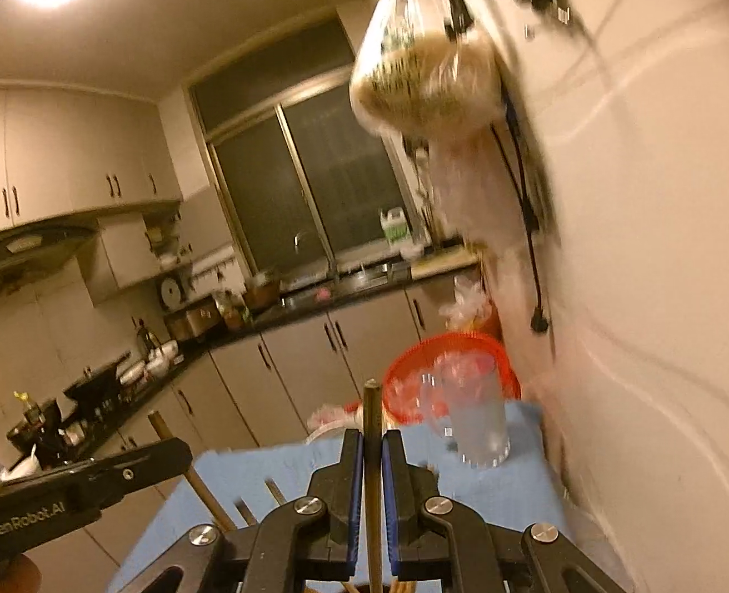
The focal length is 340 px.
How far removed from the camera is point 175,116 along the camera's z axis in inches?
74.92

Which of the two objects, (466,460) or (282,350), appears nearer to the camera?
(466,460)

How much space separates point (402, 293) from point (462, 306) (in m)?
0.325

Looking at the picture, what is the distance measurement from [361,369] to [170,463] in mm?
1480

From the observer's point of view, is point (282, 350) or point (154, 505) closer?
point (154, 505)

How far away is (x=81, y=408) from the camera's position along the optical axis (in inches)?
41.63

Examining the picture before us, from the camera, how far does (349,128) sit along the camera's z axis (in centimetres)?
192.4

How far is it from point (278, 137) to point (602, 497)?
2272mm

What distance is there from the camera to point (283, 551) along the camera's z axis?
5.5 cm

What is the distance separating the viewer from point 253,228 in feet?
7.021

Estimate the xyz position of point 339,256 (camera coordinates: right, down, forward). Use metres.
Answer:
(-0.155, -0.250, 2.103)

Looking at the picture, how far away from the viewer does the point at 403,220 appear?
6.356 feet

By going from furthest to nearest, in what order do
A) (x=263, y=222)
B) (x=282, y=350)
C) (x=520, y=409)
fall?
(x=263, y=222)
(x=282, y=350)
(x=520, y=409)

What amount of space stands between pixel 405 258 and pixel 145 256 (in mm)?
1480

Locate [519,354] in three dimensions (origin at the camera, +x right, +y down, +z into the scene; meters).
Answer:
(0.478, 0.166, 0.971)

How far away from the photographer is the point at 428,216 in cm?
183.8

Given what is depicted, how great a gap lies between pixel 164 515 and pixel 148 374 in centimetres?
109.4

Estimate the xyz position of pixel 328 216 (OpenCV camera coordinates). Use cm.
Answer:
(-22.2, -49.5, 206.9)

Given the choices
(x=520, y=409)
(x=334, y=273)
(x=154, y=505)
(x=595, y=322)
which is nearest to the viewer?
(x=595, y=322)

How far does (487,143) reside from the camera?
0.535 m

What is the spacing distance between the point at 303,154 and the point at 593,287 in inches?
77.14

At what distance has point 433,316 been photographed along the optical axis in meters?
1.460

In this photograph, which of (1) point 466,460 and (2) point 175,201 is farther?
(2) point 175,201
